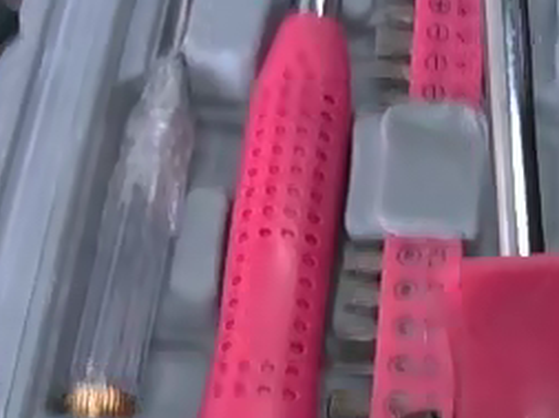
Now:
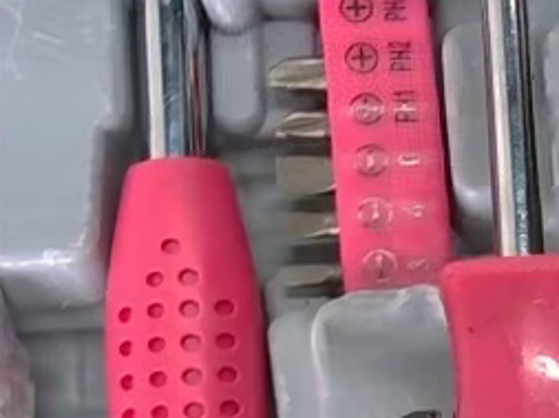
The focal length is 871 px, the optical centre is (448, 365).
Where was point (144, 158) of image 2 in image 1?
[295, 12]
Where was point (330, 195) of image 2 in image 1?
[407, 55]
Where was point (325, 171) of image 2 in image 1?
[408, 39]
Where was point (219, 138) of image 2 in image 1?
[343, 15]
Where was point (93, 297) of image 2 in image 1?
[245, 90]
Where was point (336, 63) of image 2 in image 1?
out of view
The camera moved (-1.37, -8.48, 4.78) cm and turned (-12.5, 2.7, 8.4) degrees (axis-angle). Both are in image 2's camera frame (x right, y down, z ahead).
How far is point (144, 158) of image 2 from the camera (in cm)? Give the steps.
Same point in image 1: (295, 12)
Lens distortion: small
Without the rotation = (295, 12) rotated by (12.5, -2.7, -8.4) degrees = (159, -206)
Parallax in y = -206 − 158 = -364 px
Pixels from centre = -206 − 365 = -571 px
Depth = (focal length × move down − pixels from centre × move ahead) ÷ parallax = (871 × (-8.48) − (-571) × 4.78) ÷ (-364) = (-7386.08 − (-2729.38)) ÷ (-364) = -4656.7 ÷ (-364) = 12.8 cm
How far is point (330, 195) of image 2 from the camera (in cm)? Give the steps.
Same point in image 1: (407, 55)
Lens distortion: small
Without the rotation = (407, 55) rotated by (12.5, -2.7, -8.4) degrees = (294, -169)
Parallax in y = -169 − 195 = -364 px
Pixels from centre = -169 − 365 = -534 px
Depth = (focal length × move down − pixels from centre × move ahead) ÷ parallax = (871 × (-8.48) − (-534) × 4.78) ÷ (-364) = (-7386.08 − (-2552.52)) ÷ (-364) = -4833.56 ÷ (-364) = 13.3 cm
